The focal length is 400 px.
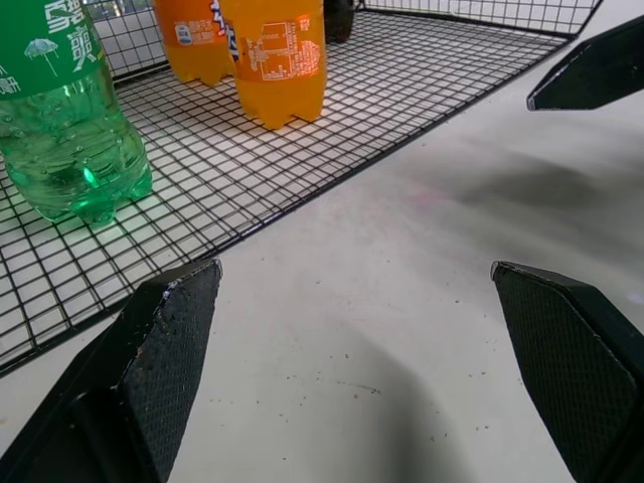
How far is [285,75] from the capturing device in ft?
0.786

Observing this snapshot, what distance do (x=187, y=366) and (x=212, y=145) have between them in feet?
0.673

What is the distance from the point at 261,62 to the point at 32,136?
12.6 centimetres

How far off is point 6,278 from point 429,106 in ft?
0.876

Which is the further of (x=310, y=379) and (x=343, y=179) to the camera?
(x=343, y=179)

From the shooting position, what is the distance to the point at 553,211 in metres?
0.184

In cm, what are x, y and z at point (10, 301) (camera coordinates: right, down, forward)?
(-13.4, 2.5, 16.8)

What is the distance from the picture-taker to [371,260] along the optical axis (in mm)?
171

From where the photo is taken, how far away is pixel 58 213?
19.7cm

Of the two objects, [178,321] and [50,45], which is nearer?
[178,321]

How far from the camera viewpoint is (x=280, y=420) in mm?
121

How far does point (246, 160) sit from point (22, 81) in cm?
11.5

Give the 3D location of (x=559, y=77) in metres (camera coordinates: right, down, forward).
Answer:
(0.098, -0.069, 0.162)

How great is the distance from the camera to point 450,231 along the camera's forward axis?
0.180 m

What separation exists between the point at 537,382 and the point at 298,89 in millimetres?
217

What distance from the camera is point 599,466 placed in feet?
0.211

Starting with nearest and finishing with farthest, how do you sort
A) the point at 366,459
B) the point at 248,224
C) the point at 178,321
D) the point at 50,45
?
the point at 178,321 → the point at 366,459 → the point at 50,45 → the point at 248,224

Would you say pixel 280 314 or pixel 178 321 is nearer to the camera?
pixel 178 321

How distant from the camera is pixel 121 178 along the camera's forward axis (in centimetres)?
20.0

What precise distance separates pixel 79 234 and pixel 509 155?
0.235 meters

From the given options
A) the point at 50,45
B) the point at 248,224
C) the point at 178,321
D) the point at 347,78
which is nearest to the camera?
the point at 178,321

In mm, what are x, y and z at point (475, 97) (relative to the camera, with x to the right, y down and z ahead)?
(110, -106, 284)

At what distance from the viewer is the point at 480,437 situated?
0.368 ft
